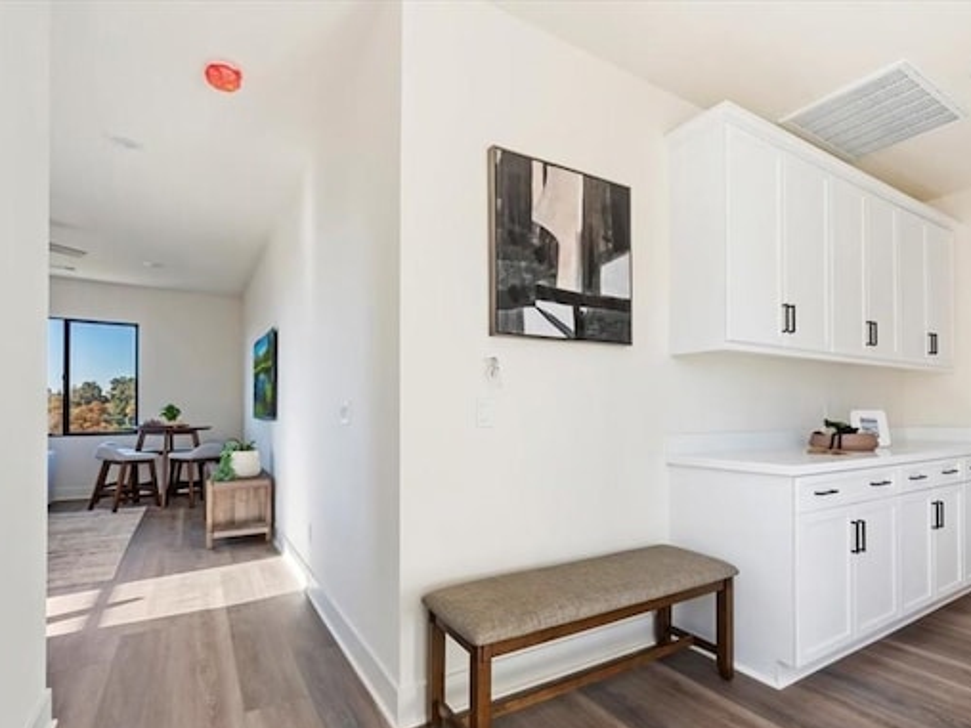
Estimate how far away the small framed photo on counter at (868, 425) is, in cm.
299.4
